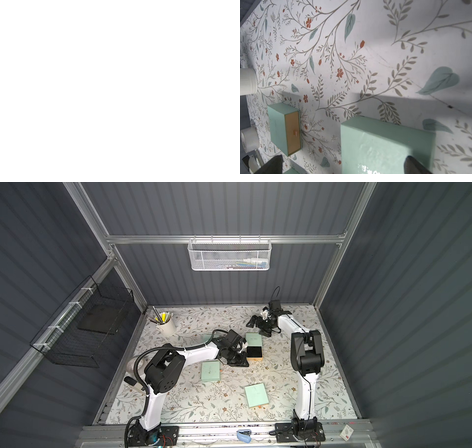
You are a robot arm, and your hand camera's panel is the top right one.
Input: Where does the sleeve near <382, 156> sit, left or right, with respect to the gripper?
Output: Right
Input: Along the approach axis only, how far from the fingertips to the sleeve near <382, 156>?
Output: ~17 mm
